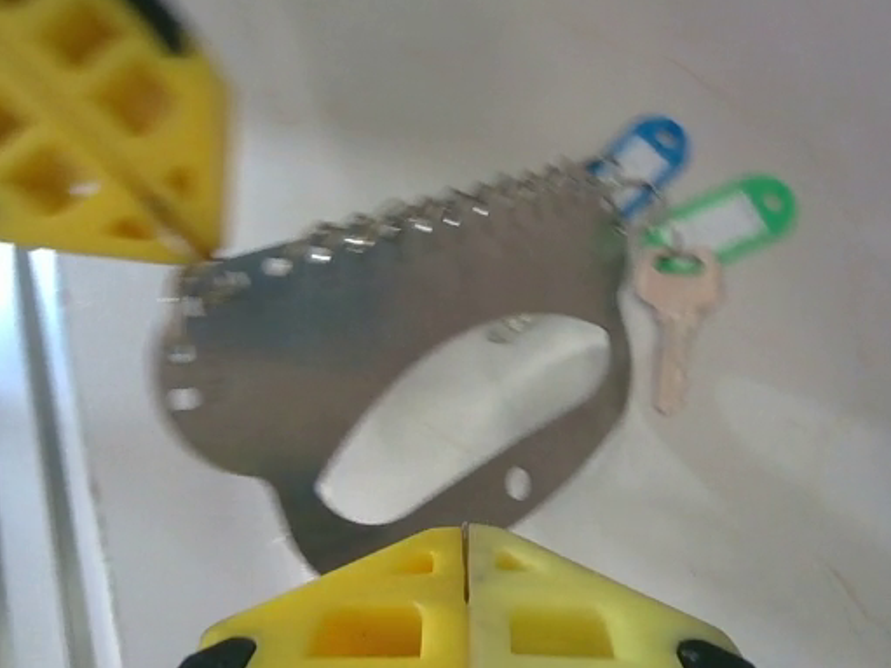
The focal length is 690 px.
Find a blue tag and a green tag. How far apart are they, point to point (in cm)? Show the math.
Blue tag: at (652, 149), depth: about 23.2 cm
Green tag: at (748, 213), depth: about 22.0 cm
Difference in the image plane: about 3.6 cm
Depth difference = 23.2 - 22.0 = 1.2 cm
Distance = sqrt(difference in the image plane^2 + depth difference^2) = sqrt(3.6^2 + 1.2^2) = 3.8 cm
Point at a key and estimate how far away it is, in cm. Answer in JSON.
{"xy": [682, 297], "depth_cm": 21.6}
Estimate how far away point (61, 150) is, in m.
0.11
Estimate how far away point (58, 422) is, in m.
0.25
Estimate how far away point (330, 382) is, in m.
0.14
